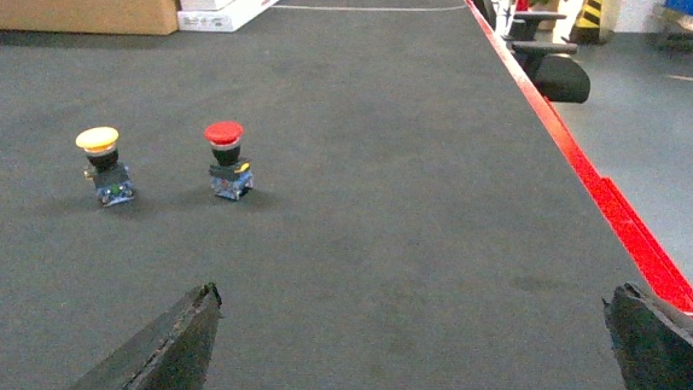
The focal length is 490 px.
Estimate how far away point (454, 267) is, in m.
0.44
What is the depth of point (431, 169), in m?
0.60
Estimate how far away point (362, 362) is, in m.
0.35
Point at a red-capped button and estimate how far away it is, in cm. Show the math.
Position in the image: (222, 133)
Opposite edges: (204, 133), (243, 133)
Size in the image = 243 - 204 = 39 px
Actual size ≈ 3.9 cm
Distance from the camera = focal length * actual size / size in the image = 490 * 3.9 / 39 = 49.0 cm
